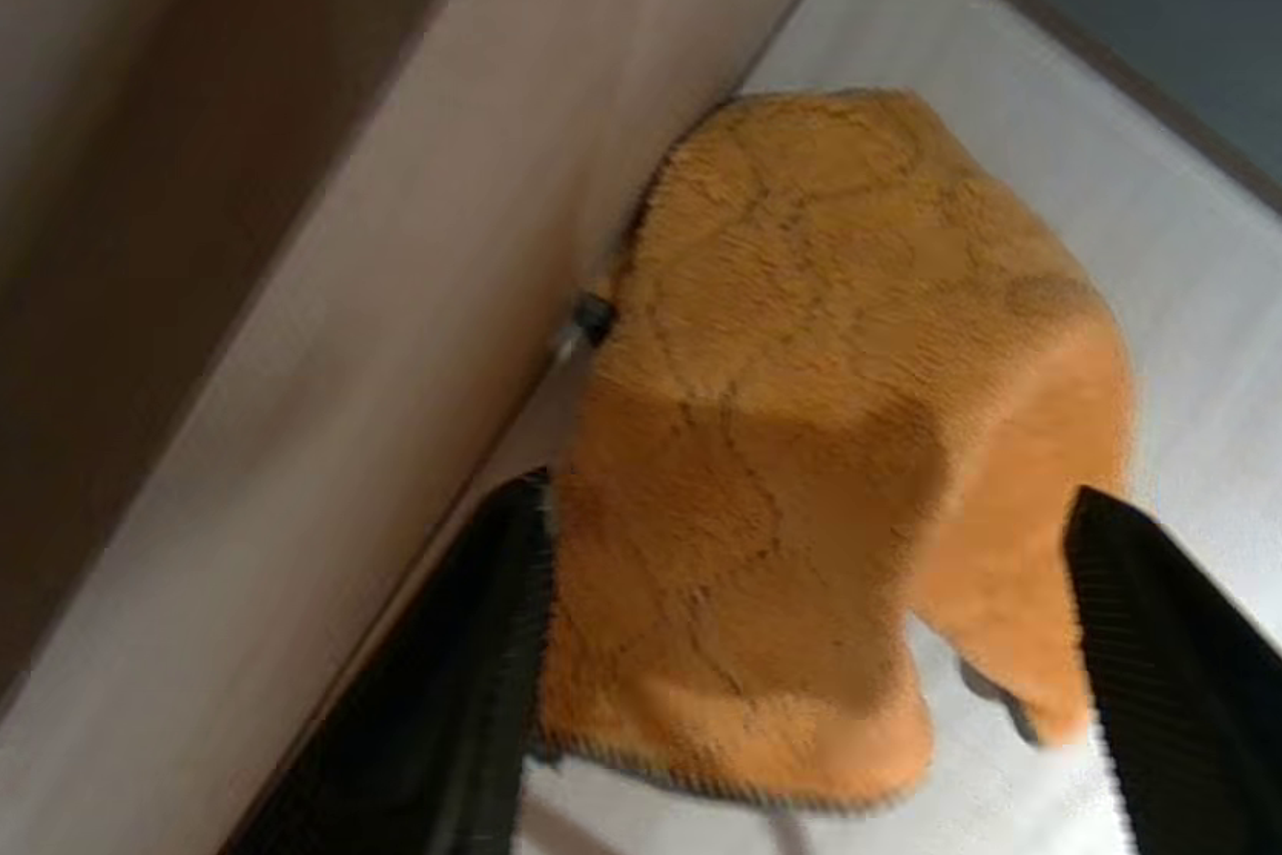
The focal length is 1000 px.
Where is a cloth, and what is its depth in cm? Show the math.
Position in the image: (812, 366)
Edges: (786, 805), (901, 91)
Apparent span = √((901 − 786)² + (805 − 91)²) = 723 px
True span ≈ 14.1 cm
Distance from the camera = focal length × true span ÷ apparent span = 1000 × 14.1 ÷ 723 = 19.5 cm
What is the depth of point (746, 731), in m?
0.197
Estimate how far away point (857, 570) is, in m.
0.184
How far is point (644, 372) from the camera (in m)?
0.193
